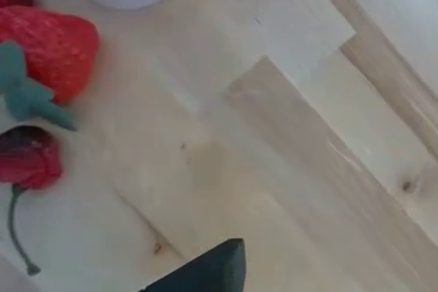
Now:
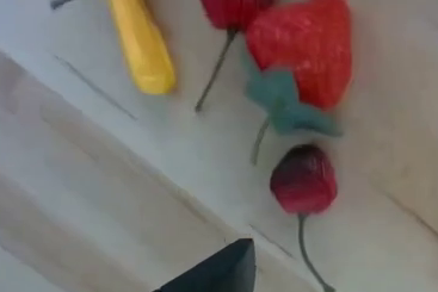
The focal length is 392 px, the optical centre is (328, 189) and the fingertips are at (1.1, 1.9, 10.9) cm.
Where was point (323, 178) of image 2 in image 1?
[44, 154]
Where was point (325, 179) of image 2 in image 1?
[46, 155]
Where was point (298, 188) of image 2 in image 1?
[15, 158]
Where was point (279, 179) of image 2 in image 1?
out of view
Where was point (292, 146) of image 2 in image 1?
[20, 125]
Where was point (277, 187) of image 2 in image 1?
out of view
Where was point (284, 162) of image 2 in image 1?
[5, 134]
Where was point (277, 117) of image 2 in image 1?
[9, 98]
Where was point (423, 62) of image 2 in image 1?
[154, 89]
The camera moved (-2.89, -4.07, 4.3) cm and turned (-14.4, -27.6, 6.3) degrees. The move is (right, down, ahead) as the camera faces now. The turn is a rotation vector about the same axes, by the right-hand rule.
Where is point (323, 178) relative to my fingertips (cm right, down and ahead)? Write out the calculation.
Same point in image 1: (44, 154)
Lens distortion: small
Corrected for the turn = (44, 154) rotated by (14.4, 27.6, -6.3) degrees = (258, 83)
Parallax in y = 83 - 178 = -95 px
Pixels from centre = 83 - 189 = -106 px
Depth = (focal length * move down - pixels from centre * move ahead) / parallax = (392 * (-4.07) - (-106) * 4.3) / (-95) = (-1595.44 - (-455.8)) / (-95) = -1139.64 / (-95) = 12.0 cm
Right of the camera = (x - centre x) * depth / focal length = (323 - 328) * 12.0 / 392 = -0.2 cm
Down from the camera = (y - centre y) * depth / focal length = (178 - 189) * 12.0 / 392 = -0.3 cm
Offset = (right, down, depth) - fingertips = (-0.2, -0.3, 12.0) - (1.1, 1.9, 10.9) = (-1.3, -2.2, 1.1) cm
Would the fingertips close on that exact spot? no
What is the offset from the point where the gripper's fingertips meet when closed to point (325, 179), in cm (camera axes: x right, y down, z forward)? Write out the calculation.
Same point in image 1: (46, 155)
Lens distortion: small
Corrected for the turn = (46, 155) rotated by (14.4, 27.6, -6.3) degrees = (260, 84)
Parallax in y = 84 - 179 = -95 px
Pixels from centre = 84 - 189 = -105 px
Depth = (focal length * move down - pixels from centre * move ahead) / parallax = (392 * (-4.07) - (-105) * 4.3) / (-95) = (-1595.44 - (-451.5)) / (-95) = -1143.94 / (-95) = 12.0 cm
Right of the camera = (x - centre x) * depth / focal length = (325 - 328) * 12.0 / 392 = -0.1 cm
Down from the camera = (y - centre y) * depth / focal length = (179 - 189) * 12.0 / 392 = -0.3 cm
Offset = (right, down, depth) - fingertips = (-0.1, -0.3, 12.0) - (1.1, 1.9, 10.9) = (-1.2, -2.2, 1.1) cm
Would the fingertips close on that exact spot? no
